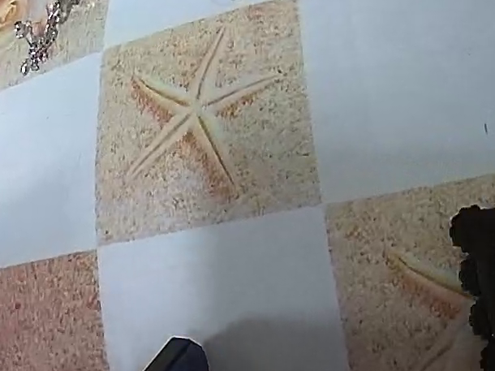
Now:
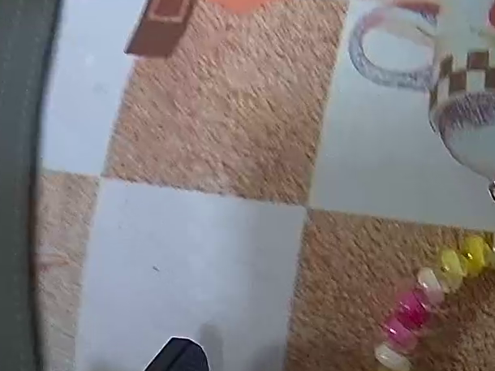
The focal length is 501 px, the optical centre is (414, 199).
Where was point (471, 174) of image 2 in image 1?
out of view
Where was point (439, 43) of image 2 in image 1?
out of view
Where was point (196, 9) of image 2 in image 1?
out of view
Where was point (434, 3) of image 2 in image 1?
out of view
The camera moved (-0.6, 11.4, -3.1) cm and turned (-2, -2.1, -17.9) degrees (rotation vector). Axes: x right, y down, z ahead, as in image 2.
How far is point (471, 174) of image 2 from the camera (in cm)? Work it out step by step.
Match in image 1: out of view, so can't triangulate
Estimated depth ≈ 13.1 cm
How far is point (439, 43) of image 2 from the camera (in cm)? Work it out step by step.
Match in image 1: out of view, so can't triangulate
Estimated depth ≈ 13.8 cm
